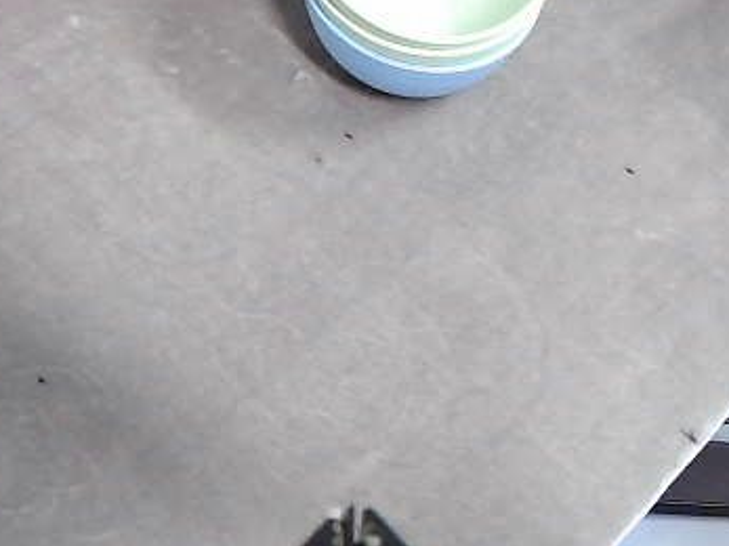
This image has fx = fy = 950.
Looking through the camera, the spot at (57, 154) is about 525 mm away.
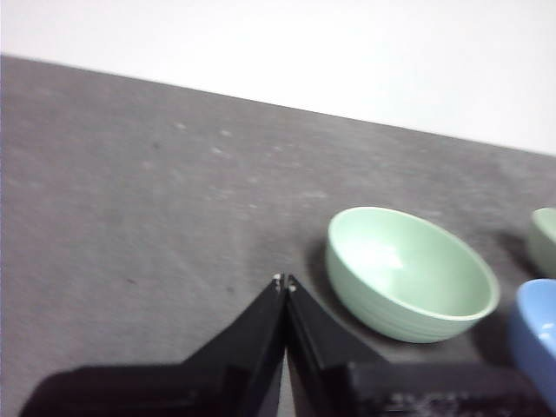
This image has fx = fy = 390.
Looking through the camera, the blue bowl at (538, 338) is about 277 mm away.
